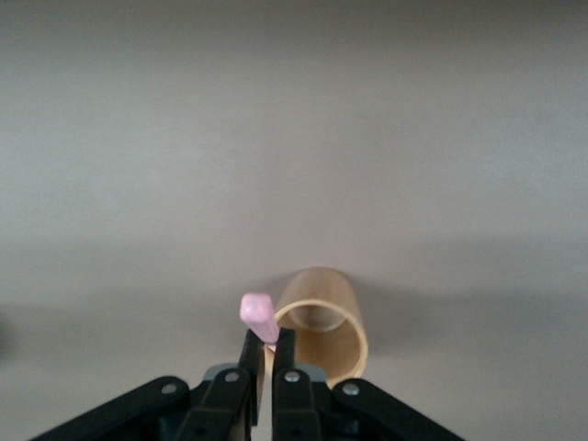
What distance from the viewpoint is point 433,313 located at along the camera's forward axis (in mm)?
390

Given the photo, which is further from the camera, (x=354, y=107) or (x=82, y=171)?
(x=82, y=171)

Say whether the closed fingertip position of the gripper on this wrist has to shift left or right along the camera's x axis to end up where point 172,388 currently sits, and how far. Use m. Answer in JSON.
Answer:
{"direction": "left", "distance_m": 0.028}

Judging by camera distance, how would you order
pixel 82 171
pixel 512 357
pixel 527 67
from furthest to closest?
1. pixel 82 171
2. pixel 512 357
3. pixel 527 67

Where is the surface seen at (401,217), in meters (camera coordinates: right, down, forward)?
(0.113, -0.005, 0.384)

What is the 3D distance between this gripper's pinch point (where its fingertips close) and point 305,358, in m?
0.181

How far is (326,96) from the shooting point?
381 millimetres

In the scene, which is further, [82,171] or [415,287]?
[82,171]

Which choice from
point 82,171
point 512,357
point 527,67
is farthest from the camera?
point 82,171

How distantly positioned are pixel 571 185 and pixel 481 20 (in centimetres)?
19.2

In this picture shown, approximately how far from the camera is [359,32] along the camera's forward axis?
0.371 m

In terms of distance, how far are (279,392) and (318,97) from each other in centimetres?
33.1

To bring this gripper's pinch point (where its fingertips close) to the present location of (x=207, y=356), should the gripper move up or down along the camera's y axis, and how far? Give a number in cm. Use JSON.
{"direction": "down", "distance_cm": 10.1}

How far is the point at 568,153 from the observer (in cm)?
36.1

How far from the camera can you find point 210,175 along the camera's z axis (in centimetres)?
40.2

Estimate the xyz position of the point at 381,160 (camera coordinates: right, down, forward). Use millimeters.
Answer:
(91, -66, 381)

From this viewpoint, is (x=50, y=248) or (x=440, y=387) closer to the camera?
(x=440, y=387)

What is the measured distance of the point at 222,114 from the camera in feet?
1.292

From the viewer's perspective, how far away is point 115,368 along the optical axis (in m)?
0.437

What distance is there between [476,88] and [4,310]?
61.5 cm

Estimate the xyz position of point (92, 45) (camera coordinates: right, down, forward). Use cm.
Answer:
(-23.3, -20.2, 40.2)

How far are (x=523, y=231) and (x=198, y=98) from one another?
37.9 cm

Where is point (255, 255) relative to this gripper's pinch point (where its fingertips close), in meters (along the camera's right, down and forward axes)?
(-0.035, -0.021, 0.241)

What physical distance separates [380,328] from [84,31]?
0.475 metres

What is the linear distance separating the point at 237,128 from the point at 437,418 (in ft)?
1.305

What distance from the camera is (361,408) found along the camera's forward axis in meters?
0.101

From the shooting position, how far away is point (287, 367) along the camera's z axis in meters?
0.127
